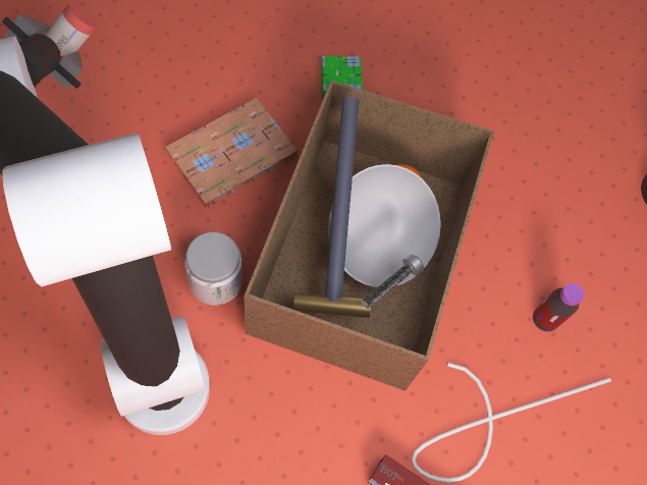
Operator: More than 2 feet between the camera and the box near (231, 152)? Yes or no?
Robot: Yes.
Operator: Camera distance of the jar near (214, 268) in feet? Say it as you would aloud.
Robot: Four feet.
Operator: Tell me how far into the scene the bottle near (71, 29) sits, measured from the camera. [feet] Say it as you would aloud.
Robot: Four feet.
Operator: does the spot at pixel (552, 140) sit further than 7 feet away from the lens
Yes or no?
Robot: No.
